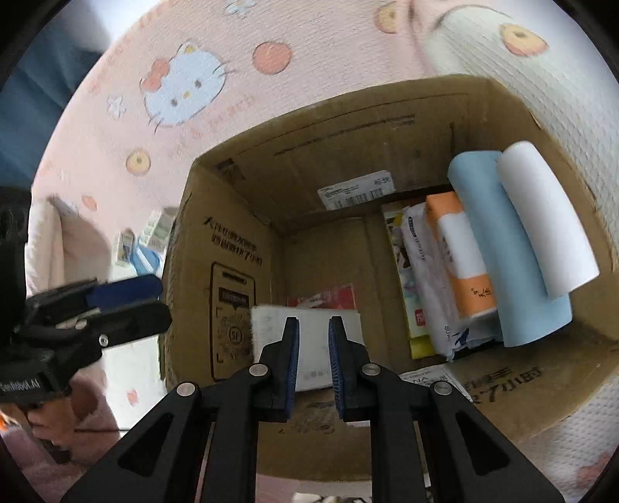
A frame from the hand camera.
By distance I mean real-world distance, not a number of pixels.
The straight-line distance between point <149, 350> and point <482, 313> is 524 mm.
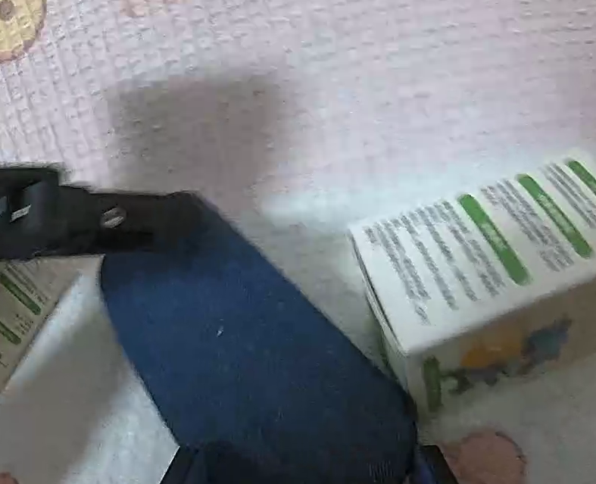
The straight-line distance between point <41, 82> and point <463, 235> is 236 mm.
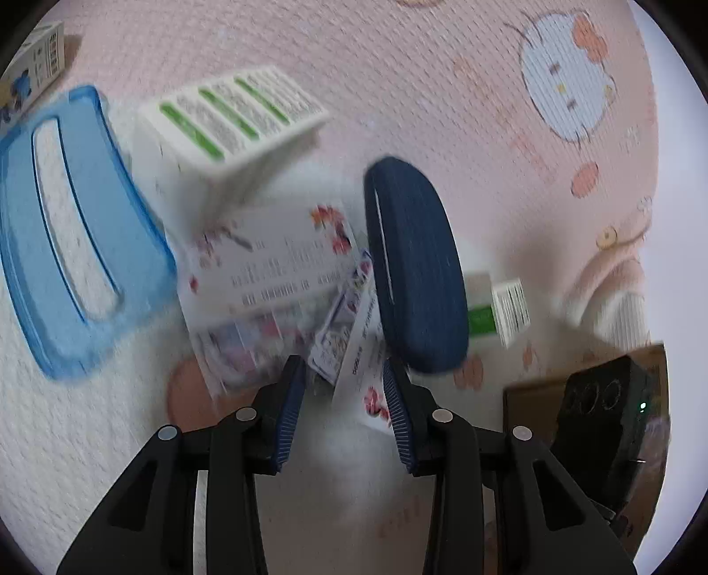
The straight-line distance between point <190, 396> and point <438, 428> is 96 mm.
